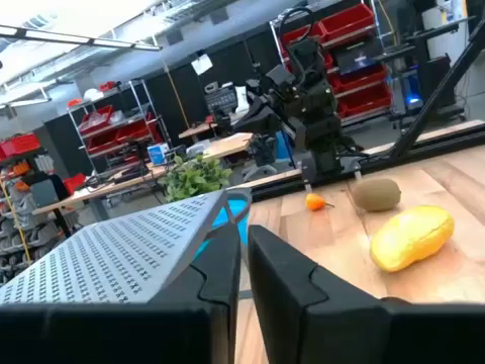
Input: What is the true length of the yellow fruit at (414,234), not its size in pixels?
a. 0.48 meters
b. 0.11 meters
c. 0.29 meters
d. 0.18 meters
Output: b.
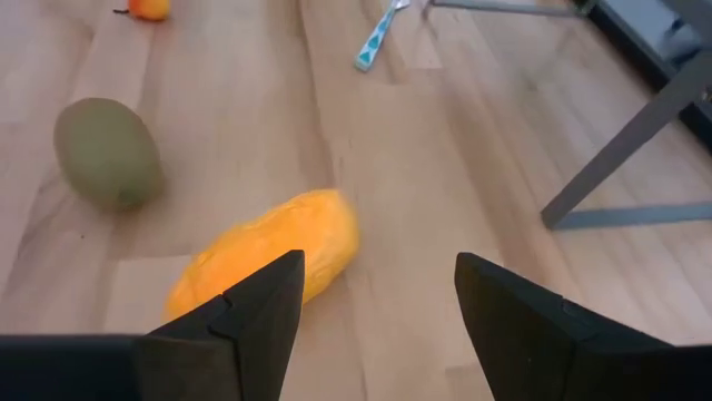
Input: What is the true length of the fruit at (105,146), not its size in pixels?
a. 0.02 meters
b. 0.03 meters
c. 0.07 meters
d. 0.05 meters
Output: c.
